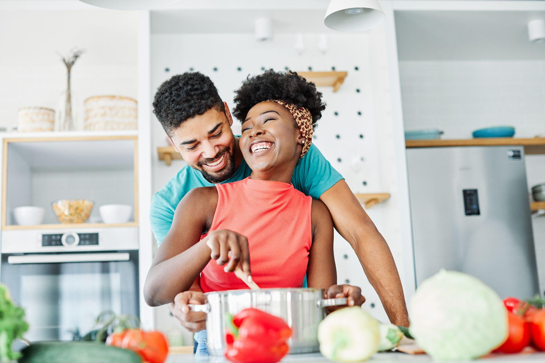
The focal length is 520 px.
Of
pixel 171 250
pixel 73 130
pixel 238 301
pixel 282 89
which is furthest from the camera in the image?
pixel 73 130

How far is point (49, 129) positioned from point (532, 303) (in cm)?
264

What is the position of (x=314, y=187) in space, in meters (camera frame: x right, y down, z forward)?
(0.12, 0.02, 1.42)

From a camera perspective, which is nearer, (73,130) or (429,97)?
(73,130)

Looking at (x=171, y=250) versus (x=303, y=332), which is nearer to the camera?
(x=303, y=332)

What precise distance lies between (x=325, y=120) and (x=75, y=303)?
1.77 meters

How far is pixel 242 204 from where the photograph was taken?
1.19 meters

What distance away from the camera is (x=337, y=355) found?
0.65m

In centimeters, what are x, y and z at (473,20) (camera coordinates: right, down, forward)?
(124, -99, 320)

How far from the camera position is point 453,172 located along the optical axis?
3082mm

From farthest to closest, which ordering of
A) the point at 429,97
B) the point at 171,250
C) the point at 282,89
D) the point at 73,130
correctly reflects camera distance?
the point at 429,97
the point at 73,130
the point at 282,89
the point at 171,250

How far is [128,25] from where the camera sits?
3.00 metres

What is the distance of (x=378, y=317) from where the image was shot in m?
3.08

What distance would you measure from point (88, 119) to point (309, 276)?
204cm

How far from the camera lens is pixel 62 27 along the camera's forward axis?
9.90ft

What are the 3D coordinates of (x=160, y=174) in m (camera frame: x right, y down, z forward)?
(-0.66, -0.04, 3.08)

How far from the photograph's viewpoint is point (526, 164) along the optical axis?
3.67 metres

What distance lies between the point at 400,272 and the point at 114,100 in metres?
1.81

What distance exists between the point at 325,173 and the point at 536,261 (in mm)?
2486

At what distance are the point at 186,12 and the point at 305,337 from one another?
2603 mm

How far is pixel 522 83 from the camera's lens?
12.4ft

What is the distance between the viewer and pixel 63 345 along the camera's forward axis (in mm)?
603

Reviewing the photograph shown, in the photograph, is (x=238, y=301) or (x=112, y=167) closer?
(x=238, y=301)
